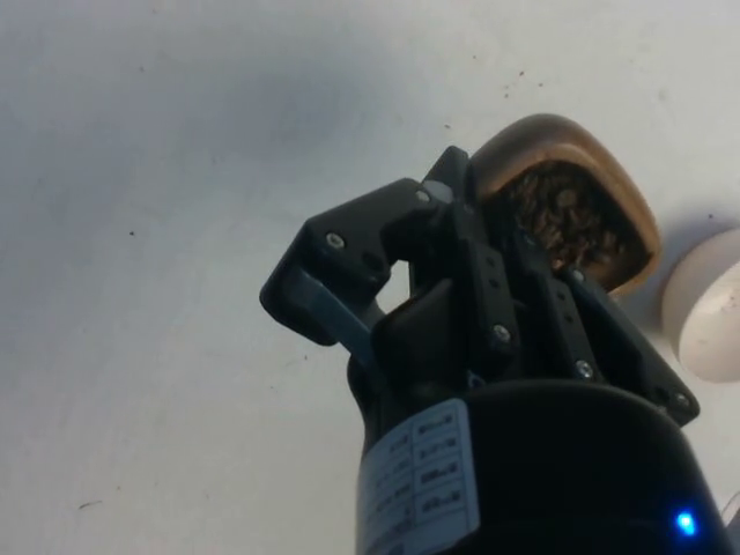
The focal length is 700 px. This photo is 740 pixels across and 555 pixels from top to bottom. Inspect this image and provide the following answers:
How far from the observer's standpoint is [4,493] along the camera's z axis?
1.551 ft

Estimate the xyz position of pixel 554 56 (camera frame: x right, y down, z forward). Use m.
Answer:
(0.100, -0.129, 0.391)

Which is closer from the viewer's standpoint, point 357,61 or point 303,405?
point 357,61

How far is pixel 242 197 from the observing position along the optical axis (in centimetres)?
39.3

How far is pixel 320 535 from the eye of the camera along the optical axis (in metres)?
0.576

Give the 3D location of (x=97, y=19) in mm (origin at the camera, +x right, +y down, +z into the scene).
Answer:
(-127, -125, 327)

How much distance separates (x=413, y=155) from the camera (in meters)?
0.404

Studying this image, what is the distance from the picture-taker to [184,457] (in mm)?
493

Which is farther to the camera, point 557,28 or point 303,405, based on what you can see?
point 303,405

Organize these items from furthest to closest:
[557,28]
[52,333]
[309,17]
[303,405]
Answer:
[303,405] > [52,333] > [557,28] > [309,17]

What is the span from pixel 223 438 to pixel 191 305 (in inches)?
4.56

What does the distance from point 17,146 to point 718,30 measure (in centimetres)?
38.5

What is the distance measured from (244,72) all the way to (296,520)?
0.356 m

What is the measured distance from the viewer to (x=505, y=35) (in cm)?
37.7

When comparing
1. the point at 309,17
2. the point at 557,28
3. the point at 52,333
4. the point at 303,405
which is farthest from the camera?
the point at 303,405

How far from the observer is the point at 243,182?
389 mm

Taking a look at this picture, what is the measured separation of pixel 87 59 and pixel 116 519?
1.081 ft

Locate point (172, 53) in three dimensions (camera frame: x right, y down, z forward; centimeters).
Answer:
(-9.7, -11.4, 34.3)

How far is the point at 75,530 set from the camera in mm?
507

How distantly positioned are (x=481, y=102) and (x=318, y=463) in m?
0.289

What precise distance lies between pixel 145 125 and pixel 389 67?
0.129m

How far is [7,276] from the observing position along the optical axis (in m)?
0.388

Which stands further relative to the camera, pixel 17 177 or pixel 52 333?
pixel 52 333
